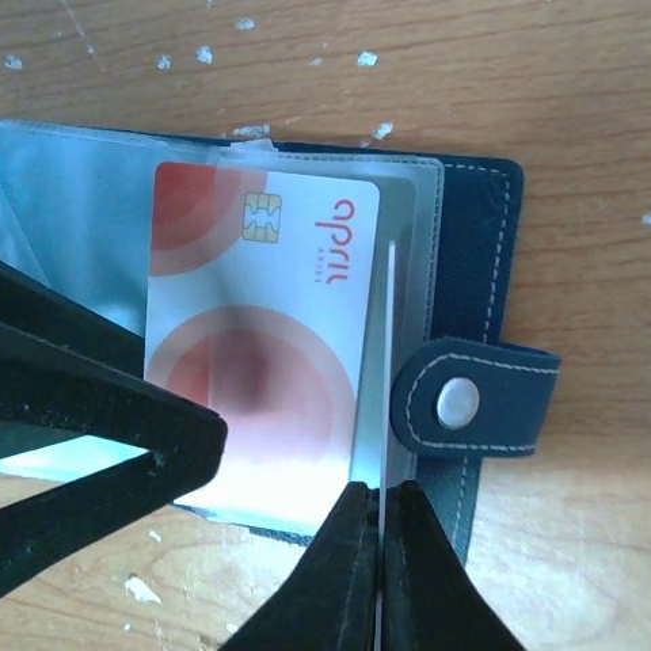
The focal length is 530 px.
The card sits 12.3 cm from the camera.
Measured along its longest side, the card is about 8.6 cm.
